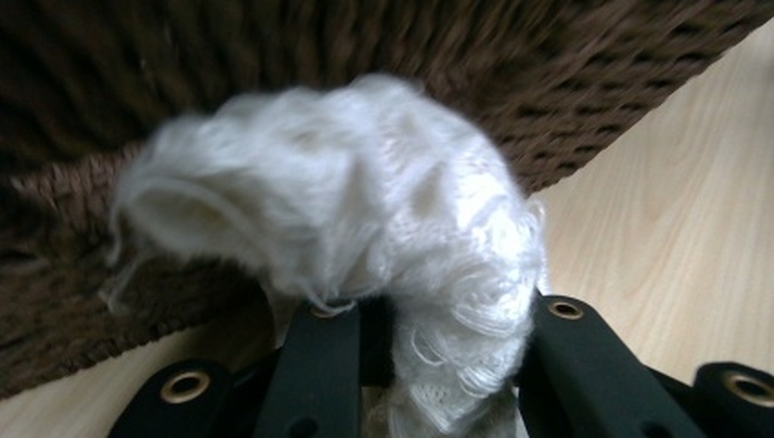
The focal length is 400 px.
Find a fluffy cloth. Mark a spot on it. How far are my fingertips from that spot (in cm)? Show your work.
Where the fingertips would meet: at (420, 245), depth: about 11.4 cm
Fluffy cloth: at (342, 187), depth: about 5.9 cm
Forward = object depth - fingertip depth = 5.9 - 11.4 = -5.5 cm
Right of the fingertips: about -1.6 cm
Down from the fingertips: about -1.2 cm
Distance = sqrt(forward^2 + right^2 + down^2) = sqrt((-5.5)^2 + (-1.6)^2 + (-1.2)^2) = 5.9 cm
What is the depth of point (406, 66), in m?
0.060
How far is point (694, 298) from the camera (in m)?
0.166
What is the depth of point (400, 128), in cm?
6.1
